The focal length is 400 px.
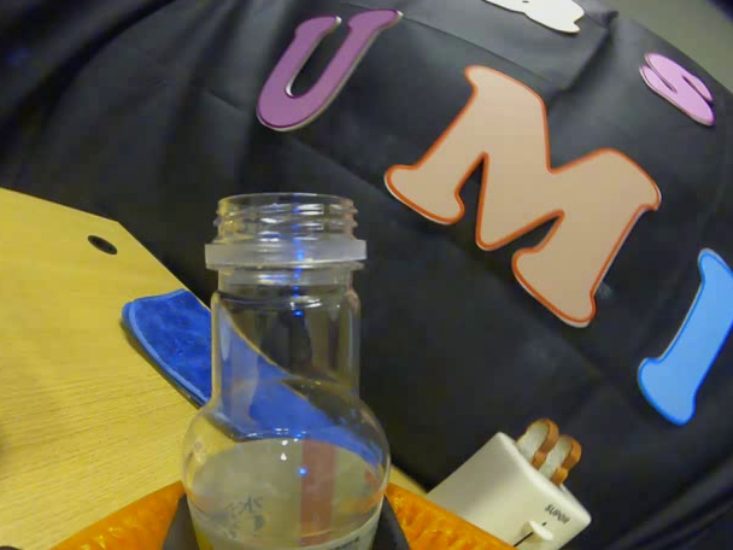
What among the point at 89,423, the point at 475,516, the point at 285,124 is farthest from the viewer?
the point at 285,124

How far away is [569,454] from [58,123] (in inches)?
50.11

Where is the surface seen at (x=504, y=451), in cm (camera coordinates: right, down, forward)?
(15.9, 20.7, 35.8)

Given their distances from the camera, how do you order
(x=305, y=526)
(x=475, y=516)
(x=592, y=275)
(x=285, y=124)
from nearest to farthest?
(x=305, y=526)
(x=475, y=516)
(x=592, y=275)
(x=285, y=124)

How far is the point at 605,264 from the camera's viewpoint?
18.97 inches

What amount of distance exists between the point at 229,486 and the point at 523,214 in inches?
20.95

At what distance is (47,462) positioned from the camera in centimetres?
14.8

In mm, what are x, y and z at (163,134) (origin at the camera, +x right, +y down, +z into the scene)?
(-403, -350, 678)

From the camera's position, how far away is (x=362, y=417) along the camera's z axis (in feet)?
0.336

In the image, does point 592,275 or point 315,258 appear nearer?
point 315,258

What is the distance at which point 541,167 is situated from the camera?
516mm

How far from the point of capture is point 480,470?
0.364 meters

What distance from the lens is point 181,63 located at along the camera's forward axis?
685 millimetres

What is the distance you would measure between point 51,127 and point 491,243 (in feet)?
3.522

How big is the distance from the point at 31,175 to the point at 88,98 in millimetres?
281

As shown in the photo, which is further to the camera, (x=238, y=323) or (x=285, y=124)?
(x=285, y=124)

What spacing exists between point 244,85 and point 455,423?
77.4 cm

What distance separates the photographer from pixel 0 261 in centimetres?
29.5

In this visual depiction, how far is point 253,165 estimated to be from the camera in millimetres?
623

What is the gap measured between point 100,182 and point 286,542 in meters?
0.898

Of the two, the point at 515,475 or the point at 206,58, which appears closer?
the point at 515,475

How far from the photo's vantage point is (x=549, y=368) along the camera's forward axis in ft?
1.591

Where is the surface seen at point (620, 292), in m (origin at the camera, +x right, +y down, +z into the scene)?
(0.374, 0.015, 0.474)
